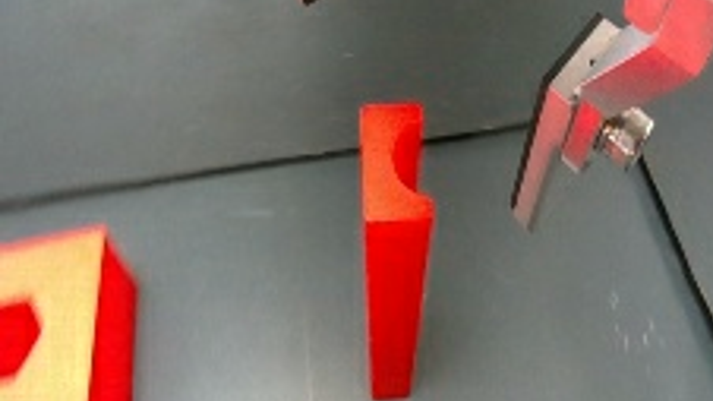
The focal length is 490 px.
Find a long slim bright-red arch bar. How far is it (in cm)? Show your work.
Position in the image: (399, 219)
Endpoints: (367, 252), (427, 251)
Size in the image = √((427 - 367)² + (252 - 251)²) = 60 px
Physical size ≈ 2.1 cm
Distance from the camera = focal length × physical size / size in the image = 490 × 2.1 / 60 = 17.1 cm
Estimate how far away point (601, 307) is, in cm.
31.4
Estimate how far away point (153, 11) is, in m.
0.32
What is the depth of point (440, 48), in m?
0.35
